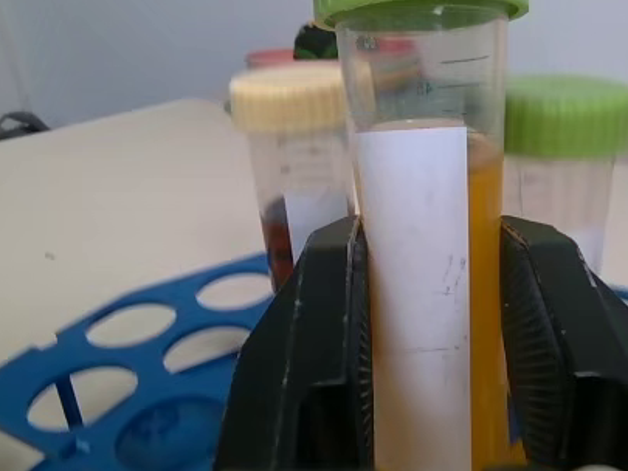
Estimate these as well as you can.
Camera distance of the spot at pixel (402, 259)?

0.089 m

the spot at pixel (267, 315) vs the spot at pixel (162, 341), which is further away

The spot at pixel (162, 341)

Can you estimate how far the spot at pixel (185, 405) is from the spot at pixel (267, 315)?

0.090 m

As seen in the photo, which lies farther from the camera: the spot at pixel (394, 214) or the spot at pixel (197, 374)?

The spot at pixel (197, 374)

If I'm looking through this camera, how far away is the spot at pixel (185, 405)?

0.156 m

please estimate depth for the spot at pixel (269, 250)

0.179 m

